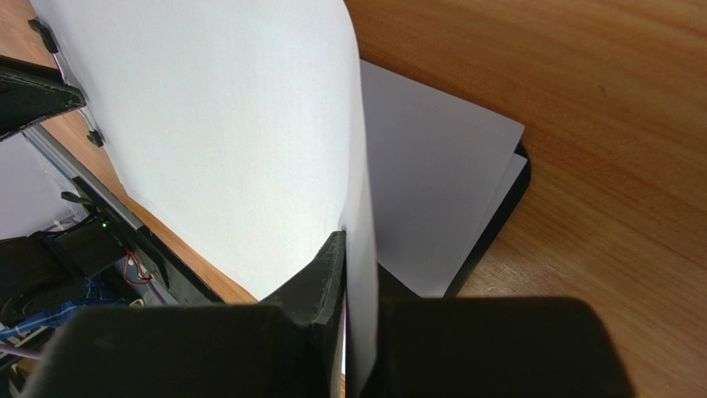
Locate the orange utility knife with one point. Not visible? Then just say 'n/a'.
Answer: n/a
How far from the camera would you say pixel 300,138 is? Answer in a sentence.
Answer: The image puts pixel 300,138 at a depth of 137 millimeters.
Does pixel 410,269 lie farther from the camera than pixel 411,171?
Answer: Yes
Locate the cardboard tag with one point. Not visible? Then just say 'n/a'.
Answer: n/a
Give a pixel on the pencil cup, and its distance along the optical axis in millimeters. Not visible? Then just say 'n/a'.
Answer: n/a
Find the top sheet. Give the pixel, then the depth in millimeters. Not visible? Then just say 'n/a'.
Answer: 232,140, 172 millimeters
